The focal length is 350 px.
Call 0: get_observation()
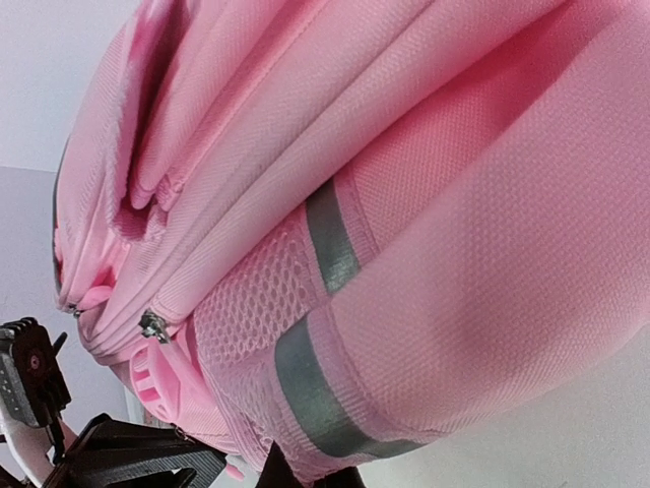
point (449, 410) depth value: 6.3 centimeters
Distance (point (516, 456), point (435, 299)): 7.7 centimeters
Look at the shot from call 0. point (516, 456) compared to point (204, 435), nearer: point (516, 456)
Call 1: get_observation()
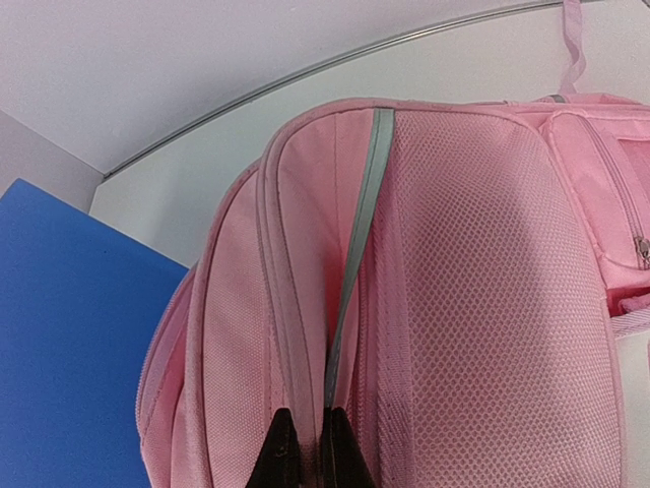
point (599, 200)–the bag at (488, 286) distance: 11.6 centimeters
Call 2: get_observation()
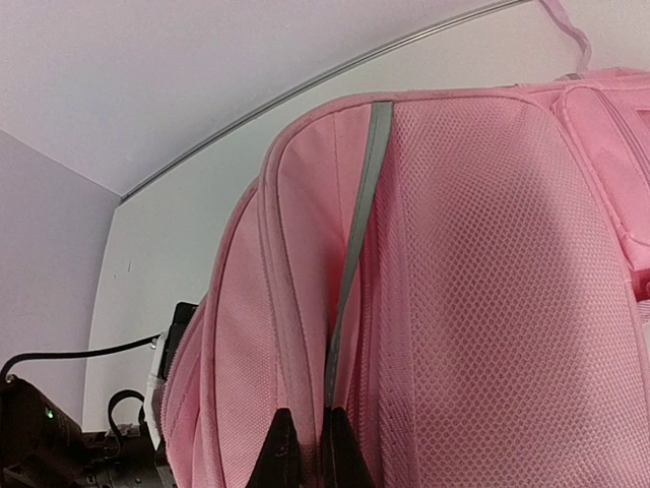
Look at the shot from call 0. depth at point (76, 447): 13.9 centimeters
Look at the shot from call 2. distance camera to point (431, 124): 16.8 centimeters
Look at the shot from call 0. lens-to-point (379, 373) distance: 6.2 centimeters
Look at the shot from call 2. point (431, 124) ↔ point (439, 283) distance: 8.1 centimeters
